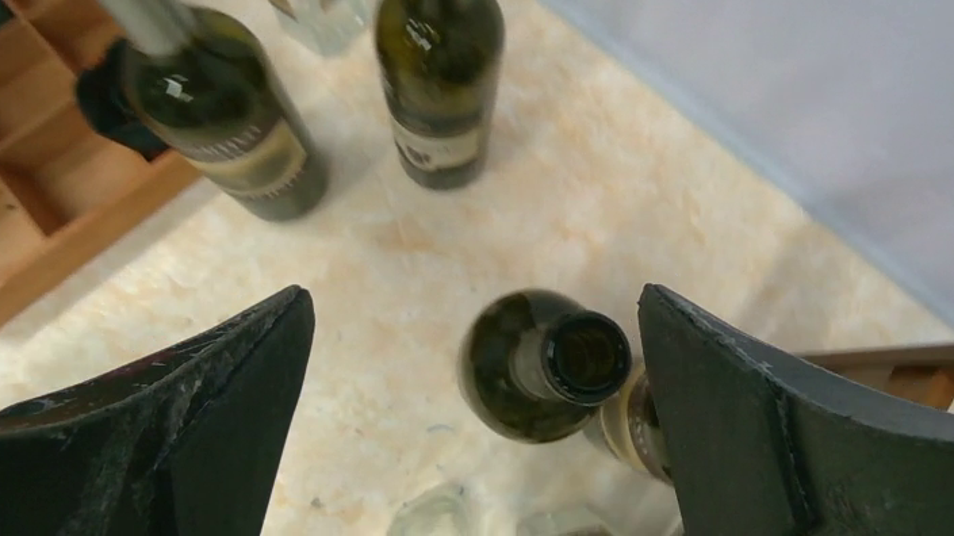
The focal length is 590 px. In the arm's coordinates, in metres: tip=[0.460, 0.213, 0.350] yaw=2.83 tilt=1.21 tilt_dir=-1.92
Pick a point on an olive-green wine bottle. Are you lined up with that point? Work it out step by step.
Olive-green wine bottle: at (544, 353)
Where the gripper would land, going straight down: (442, 379)
Offset right in the picture ≈ 0.025 m
Offset up in the picture ≈ -0.011 m (measured parallel to the ground, though from here the point appears above the landing spot)
Picture right, in the arm's axes = (cos(yaw), sin(yaw)) = (cos(2.83), sin(2.83)) = (-0.952, 0.307)
Picture up, in the arm's axes = (-sin(yaw), cos(yaw)) = (-0.307, -0.952)
Move = offset right × picture right + offset up × picture up = 0.025 × (-0.952, 0.307) + (-0.011) × (-0.307, -0.952) = (-0.020, 0.018) m
Target = tip + move = (0.460, 0.213) + (-0.020, 0.018) = (0.440, 0.231) m
Length of the move = √((-0.020)² + 0.018²) = 0.027 m
Lined up (within 0.02 m)? 0.027 ≥ 0.02, so no
